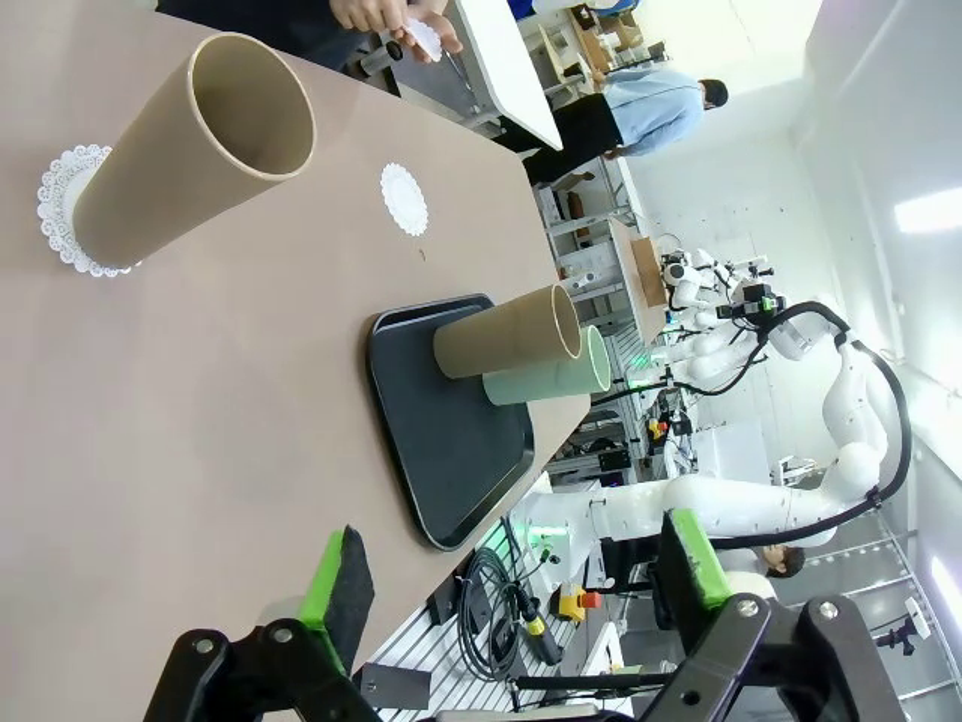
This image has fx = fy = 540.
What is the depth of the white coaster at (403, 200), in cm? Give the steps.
Physical size ≈ 10.1 cm
Opposite edges: (389, 165), (420, 237)
Size in pixels = √((420 − 389)² + (237 − 165)²) = 78 px
Depth = focal length × physical size / size in pixels = 540 × 10.1 / 78 = 69.9 cm
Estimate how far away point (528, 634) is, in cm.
97.2
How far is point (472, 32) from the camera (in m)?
1.173
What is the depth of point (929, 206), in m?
2.420
